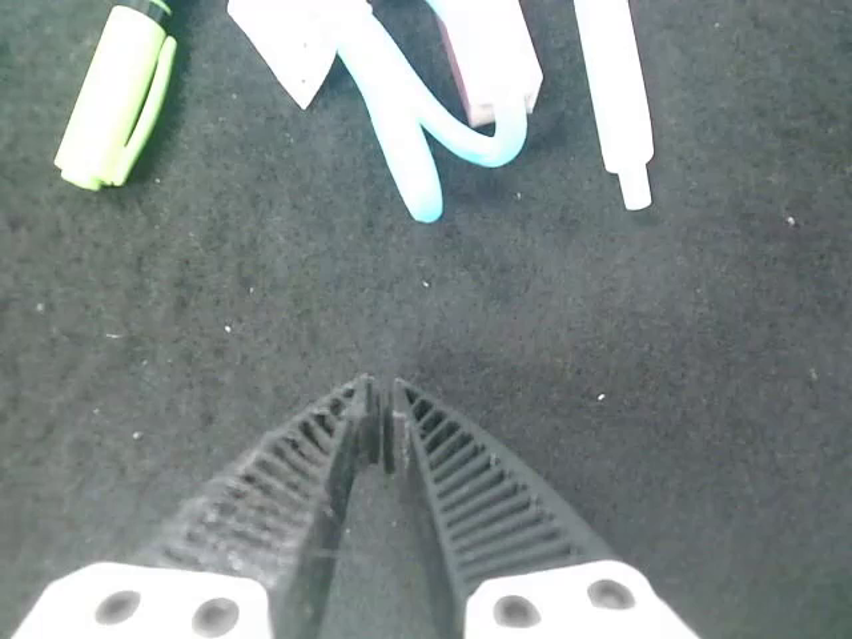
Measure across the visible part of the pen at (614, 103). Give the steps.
True span ≈ 1.3 cm
Edge pixels: (594, 107), (646, 97)
Span in the image = √((646 - 594)² + (107 - 97)²) = 53 px
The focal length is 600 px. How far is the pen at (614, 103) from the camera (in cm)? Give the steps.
Depth = focal length × true span / span in the image = 600 × 1.3 / 53 = 14.7 cm
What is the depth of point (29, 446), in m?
0.151
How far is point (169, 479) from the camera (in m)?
0.150
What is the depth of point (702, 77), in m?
0.159
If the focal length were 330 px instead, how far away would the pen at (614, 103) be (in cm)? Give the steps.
Depth = focal length × true span / span in the image = 330 × 1.3 / 53 = 8.1 cm
